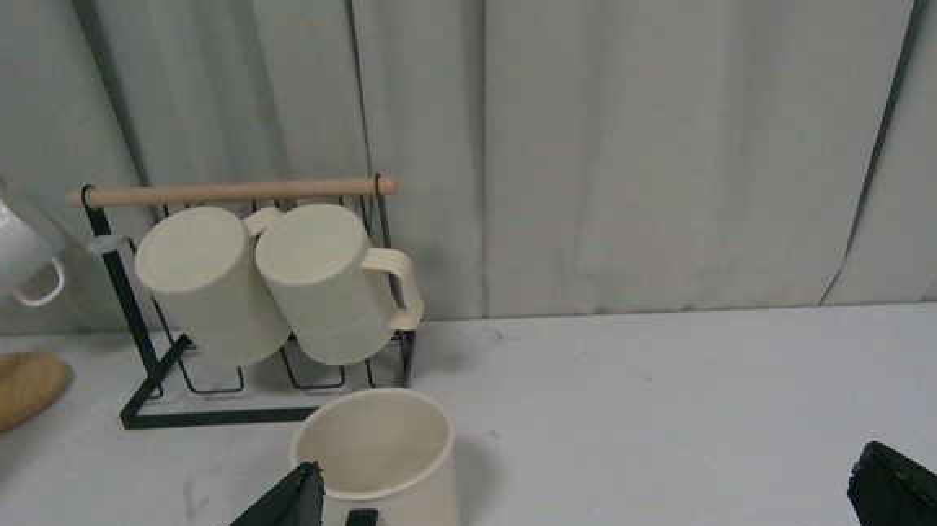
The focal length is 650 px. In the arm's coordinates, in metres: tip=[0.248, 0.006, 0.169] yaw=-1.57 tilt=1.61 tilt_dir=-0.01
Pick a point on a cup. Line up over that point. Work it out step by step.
Cup: pixel (380, 443)
Spot straight below the gripper: below the image
Error right in the image ≈ -0.101 m
Error up in the image ≈ 0.270 m
Image right, in the arm's axes = (cos(yaw), sin(yaw)) = (cos(-1.57), sin(-1.57)) = (0.001, -1.000)
Image up, in the arm's axes = (-sin(yaw), cos(yaw)) = (1.000, 0.001)
Move = error right × image right + error up × image up = -0.101 × (0.001, -1.000) + 0.270 × (1.000, 0.001) = (0.270, 0.101) m
Target = tip + move = (0.248, 0.006) + (0.270, 0.101) = (0.518, 0.107) m
Length of the move = √(0.270² + 0.101²) = 0.288 m
Already lined up (within 0.02 m)? 0.288 ≥ 0.02, so no
